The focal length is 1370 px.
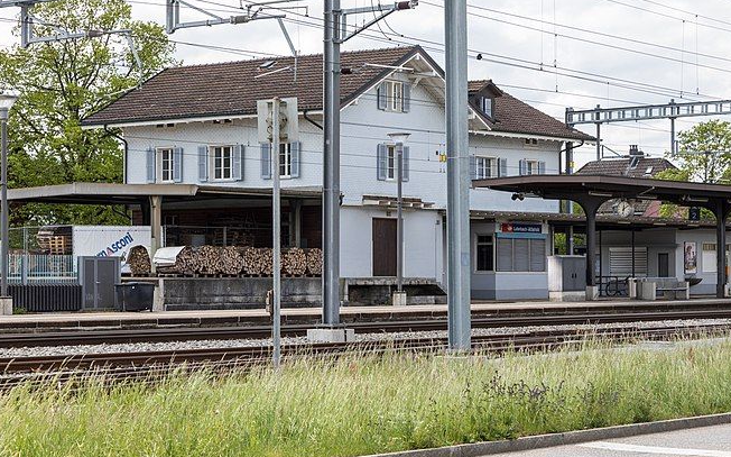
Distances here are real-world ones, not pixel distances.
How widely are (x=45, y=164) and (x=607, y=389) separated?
46857 mm

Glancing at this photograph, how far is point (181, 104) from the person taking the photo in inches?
2171

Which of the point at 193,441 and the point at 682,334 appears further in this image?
the point at 682,334

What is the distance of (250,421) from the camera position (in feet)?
37.7

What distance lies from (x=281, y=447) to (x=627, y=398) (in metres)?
4.48

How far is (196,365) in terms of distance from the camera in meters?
17.7

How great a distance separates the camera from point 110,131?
5704 centimetres

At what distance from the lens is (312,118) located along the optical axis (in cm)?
5064

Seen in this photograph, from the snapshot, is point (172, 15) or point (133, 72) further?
point (133, 72)

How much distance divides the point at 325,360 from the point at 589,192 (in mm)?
34475

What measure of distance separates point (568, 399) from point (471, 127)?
144ft

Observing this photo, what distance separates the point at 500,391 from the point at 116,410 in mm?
3723

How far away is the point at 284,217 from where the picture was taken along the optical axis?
49.9 m

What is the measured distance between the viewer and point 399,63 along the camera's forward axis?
2052 inches

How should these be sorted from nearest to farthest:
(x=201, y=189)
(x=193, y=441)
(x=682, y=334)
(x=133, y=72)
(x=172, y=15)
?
(x=193, y=441) → (x=682, y=334) → (x=172, y=15) → (x=201, y=189) → (x=133, y=72)

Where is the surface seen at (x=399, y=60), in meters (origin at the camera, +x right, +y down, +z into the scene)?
(1.30, -6.41, 52.24)

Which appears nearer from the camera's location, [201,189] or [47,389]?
[47,389]

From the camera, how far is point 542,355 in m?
17.1

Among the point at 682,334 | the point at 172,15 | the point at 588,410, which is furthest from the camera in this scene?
the point at 172,15

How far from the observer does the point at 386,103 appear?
175 ft

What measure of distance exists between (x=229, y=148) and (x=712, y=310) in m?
19.9

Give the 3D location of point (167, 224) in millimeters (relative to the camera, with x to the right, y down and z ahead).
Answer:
(-7573, -172, 52579)

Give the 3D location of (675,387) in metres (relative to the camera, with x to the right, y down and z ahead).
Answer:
(3.37, 1.73, 14.88)
